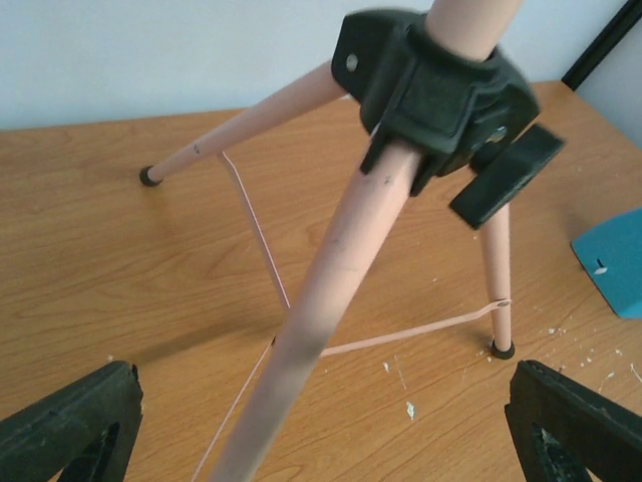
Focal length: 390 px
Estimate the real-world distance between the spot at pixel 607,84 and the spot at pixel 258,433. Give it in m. They're about 0.95 m apart.
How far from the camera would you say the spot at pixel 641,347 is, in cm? I'd say 42 cm.
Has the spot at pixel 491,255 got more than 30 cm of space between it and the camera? no
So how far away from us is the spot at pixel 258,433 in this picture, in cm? Around 12 cm.
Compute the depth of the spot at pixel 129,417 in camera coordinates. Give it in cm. Depth: 9 cm.
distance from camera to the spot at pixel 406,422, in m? Its depth is about 0.31 m.
